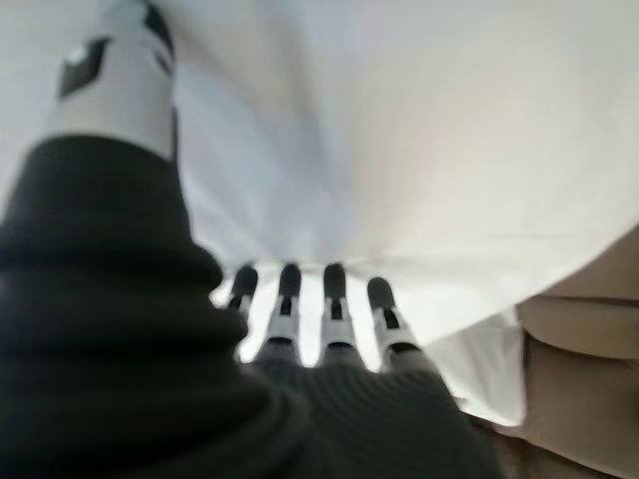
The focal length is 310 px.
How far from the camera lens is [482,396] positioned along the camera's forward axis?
1.708ft

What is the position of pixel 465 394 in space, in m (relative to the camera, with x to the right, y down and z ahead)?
(0.261, 0.273, 0.499)

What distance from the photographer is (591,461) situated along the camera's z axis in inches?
21.28

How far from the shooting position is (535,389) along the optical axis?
2.009 feet

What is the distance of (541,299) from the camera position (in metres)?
0.516

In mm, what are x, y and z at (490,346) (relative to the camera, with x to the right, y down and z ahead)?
(323, 213, 537)

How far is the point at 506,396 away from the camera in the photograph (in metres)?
0.570

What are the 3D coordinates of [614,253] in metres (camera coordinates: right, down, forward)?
(0.387, 0.042, 0.393)

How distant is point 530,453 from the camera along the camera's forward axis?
0.607m

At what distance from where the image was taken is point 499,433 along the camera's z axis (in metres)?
0.645

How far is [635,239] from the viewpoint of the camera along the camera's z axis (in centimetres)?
36.9

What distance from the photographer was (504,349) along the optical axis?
1.877ft
